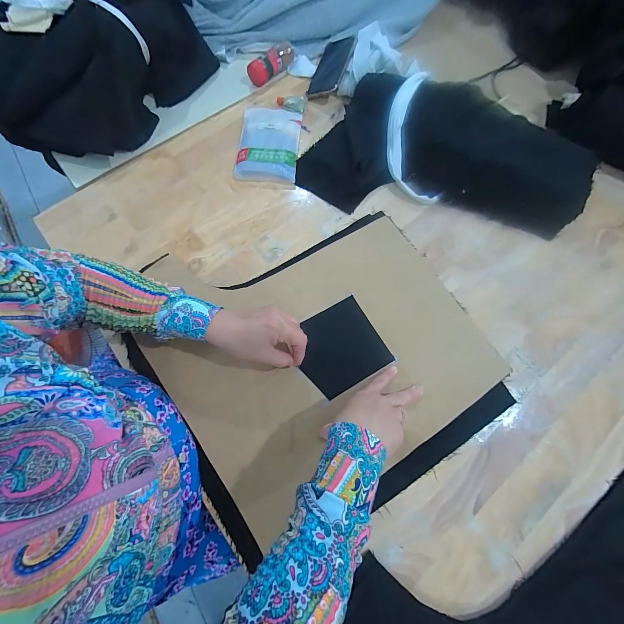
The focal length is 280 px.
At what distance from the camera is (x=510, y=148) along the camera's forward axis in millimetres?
465

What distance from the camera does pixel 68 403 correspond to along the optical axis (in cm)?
22.3

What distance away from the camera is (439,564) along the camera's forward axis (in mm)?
332

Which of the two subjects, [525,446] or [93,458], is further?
[525,446]

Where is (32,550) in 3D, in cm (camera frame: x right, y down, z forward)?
(-16.2, 13.8, 16.4)

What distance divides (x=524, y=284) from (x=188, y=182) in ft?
1.988

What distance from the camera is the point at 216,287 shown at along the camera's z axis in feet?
1.461

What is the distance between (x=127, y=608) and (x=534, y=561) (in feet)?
1.392

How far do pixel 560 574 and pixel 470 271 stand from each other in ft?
1.278

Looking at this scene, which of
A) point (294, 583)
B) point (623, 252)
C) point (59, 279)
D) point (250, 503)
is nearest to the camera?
point (294, 583)

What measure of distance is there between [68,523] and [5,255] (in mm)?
227

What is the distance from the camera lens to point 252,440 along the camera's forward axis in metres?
0.369

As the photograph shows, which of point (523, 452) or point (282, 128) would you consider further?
point (282, 128)

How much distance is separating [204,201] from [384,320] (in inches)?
15.11

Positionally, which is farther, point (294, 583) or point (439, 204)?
point (439, 204)

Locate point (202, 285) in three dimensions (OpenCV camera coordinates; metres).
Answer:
(-0.173, -0.042, 0.446)

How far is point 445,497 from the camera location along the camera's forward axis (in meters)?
0.354

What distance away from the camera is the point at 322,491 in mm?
236

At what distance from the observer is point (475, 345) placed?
1.352 feet

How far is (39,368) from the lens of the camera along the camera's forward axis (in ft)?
0.697

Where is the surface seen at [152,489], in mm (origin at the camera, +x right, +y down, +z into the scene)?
(-131, 147, 233)

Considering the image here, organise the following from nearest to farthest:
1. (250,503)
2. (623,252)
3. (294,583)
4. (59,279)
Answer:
1. (294,583)
2. (59,279)
3. (250,503)
4. (623,252)

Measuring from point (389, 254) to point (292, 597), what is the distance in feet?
1.364
